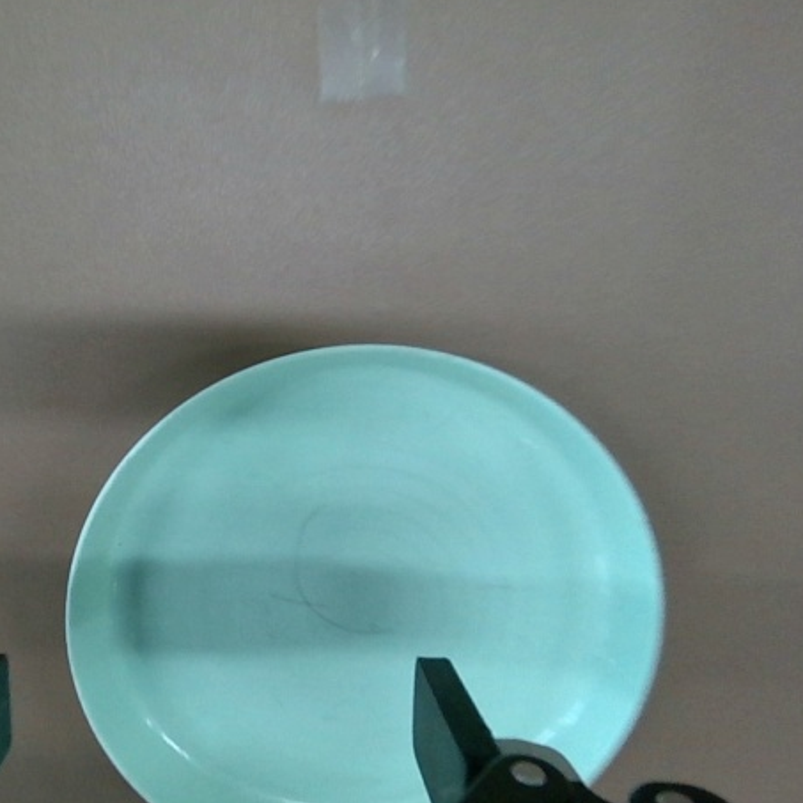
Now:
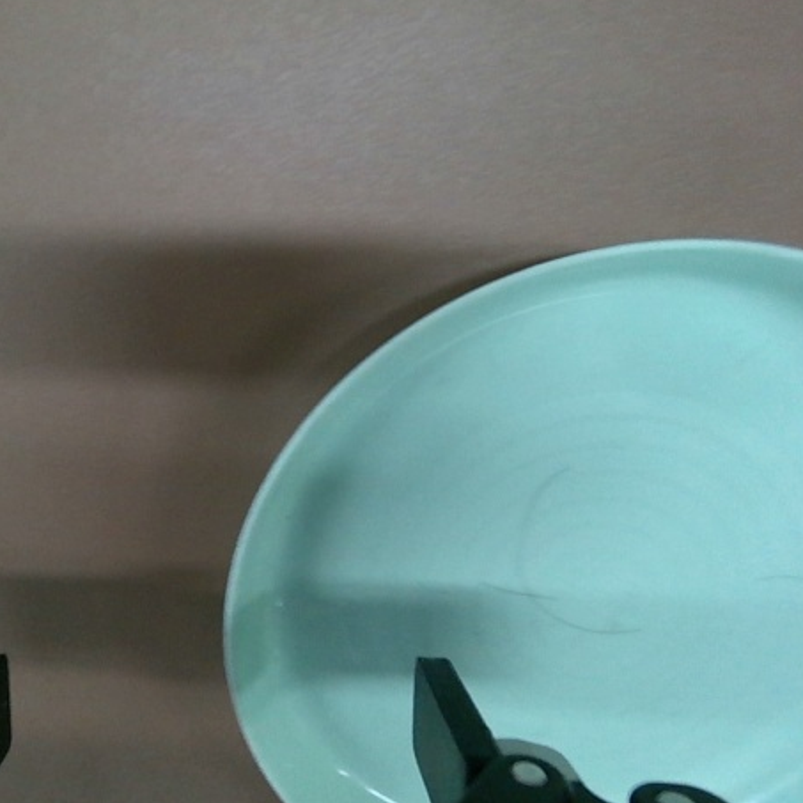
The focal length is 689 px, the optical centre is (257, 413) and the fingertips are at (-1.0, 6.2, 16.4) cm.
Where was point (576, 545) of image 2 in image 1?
[338, 563]
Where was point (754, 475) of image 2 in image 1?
[461, 510]
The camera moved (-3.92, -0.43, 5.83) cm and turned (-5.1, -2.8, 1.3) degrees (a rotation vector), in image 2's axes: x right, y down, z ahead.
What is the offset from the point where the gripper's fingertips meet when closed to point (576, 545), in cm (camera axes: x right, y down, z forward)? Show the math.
Match in image 1: (338, 563)
Lens distortion: small
With the camera's turn undone = (338, 563) rotated by (5.1, 2.8, -1.3) degrees = (374, 498)
Shift in x = 374 - 576 = -202 px
Pixels from centre = 374 - 257 = 117 px
Depth = (focal length * move right - pixels from centre * move ahead) / shift = (689 * (-3.92) - 117 * 5.83) / (-202) = (-2700.88 - 682.11) / (-202) = -3382.99 / (-202) = 16.7 cm
Right of the camera = (x - centre x) * depth / focal length = (576 - 257) * 16.7 / 689 = 7.7 cm
Down from the camera = (y - centre y) * depth / focal length = (545 - 413) * 16.7 / 689 = 3.2 cm
Offset = (right, down, depth) - fingertips = (7.7, 3.2, 16.7) - (-1.0, 6.2, 16.4) = (8.7, -3.0, 0.3) cm
Would the fingertips close on that exact spot? no
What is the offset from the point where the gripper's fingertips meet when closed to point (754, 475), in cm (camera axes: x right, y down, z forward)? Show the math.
Match in image 1: (461, 510)
Lens distortion: small
With the camera's turn undone = (461, 510) rotated by (5.1, 2.8, -1.3) degrees = (498, 444)
Shift in x = 498 - 754 = -256 px
Pixels from centre = 498 - 257 = 241 px
Depth = (focal length * move right - pixels from centre * move ahead) / shift = (689 * (-3.92) - 241 * 5.83) / (-256) = (-2700.88 - 1405.03) / (-256) = -4105.91 / (-256) = 16.0 cm
Right of the camera: about 11.7 cm
Down from the camera: about 1.5 cm
Offset = (right, down, depth) - fingertips = (11.7, 1.5, 16.0) - (-1.0, 6.2, 16.4) = (12.7, -4.7, -0.4) cm
Would the fingertips close on that exact spot? no
